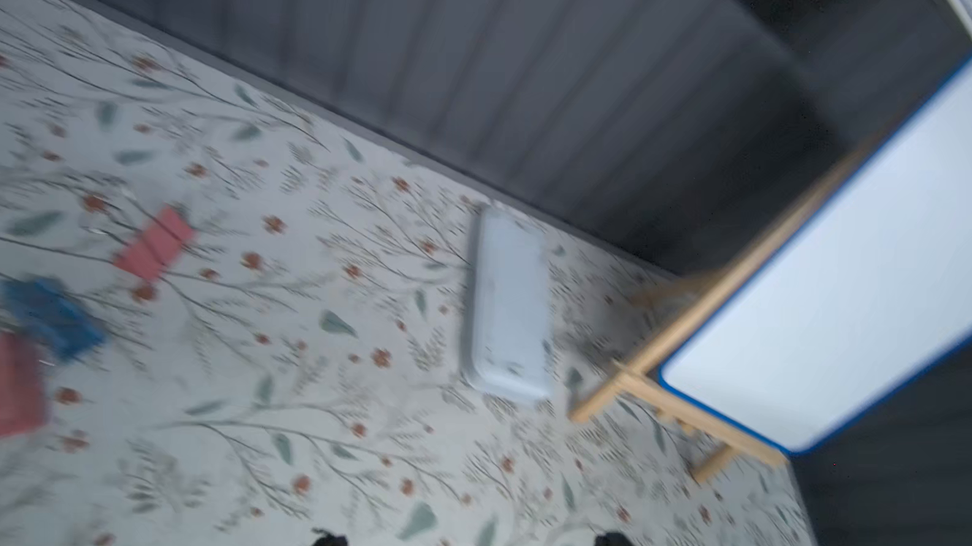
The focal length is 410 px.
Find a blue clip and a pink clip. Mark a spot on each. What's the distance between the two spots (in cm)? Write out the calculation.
Blue clip: pixel (51, 317), depth ≈ 25.0 cm
Pink clip: pixel (153, 251), depth ≈ 29.0 cm
Gap across the image ≈ 5.4 cm
Depth gap = 29.0 - 25.0 = 4.0 cm
Total distance = √(gap across the image² + depth gap²) = √(5.4² + 4.0²) = 6.7 cm
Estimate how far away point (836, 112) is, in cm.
45.6
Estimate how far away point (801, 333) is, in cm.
35.6
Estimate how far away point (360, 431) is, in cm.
31.9
